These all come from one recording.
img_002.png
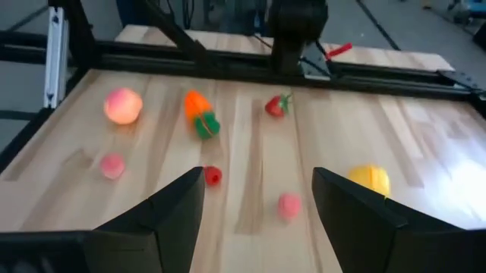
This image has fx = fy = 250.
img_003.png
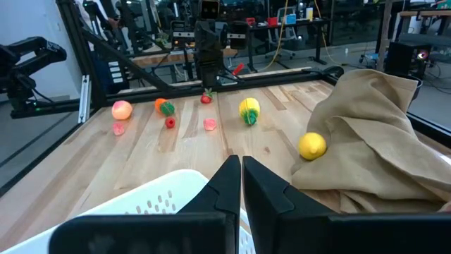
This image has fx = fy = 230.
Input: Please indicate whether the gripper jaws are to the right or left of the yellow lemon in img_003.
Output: left
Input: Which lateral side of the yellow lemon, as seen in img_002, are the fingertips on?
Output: left
